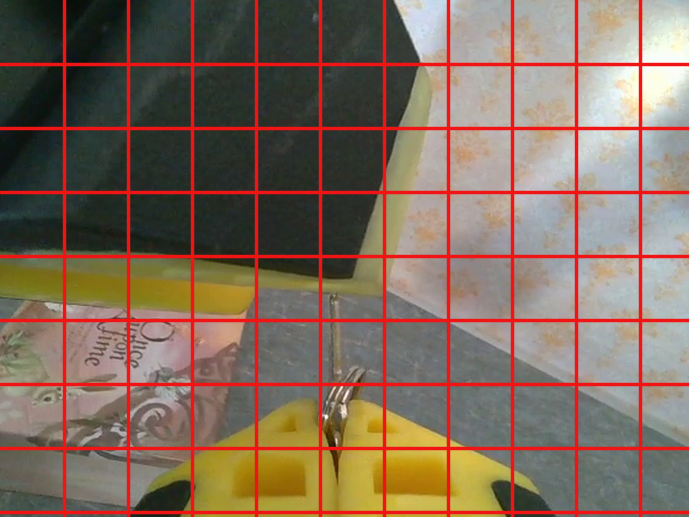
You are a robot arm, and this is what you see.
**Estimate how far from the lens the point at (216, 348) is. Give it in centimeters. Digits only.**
41.2

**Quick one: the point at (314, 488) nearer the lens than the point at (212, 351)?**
Yes

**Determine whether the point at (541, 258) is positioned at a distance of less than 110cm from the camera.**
Yes

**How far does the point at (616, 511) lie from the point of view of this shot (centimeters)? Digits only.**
50.3

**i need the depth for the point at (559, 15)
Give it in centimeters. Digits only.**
49.4

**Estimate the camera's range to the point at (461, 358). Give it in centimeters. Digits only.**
61.8

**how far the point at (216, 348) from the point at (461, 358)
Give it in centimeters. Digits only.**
33.4

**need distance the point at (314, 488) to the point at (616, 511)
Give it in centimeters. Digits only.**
57.1

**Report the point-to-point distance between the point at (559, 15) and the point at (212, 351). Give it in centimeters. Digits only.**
47.9

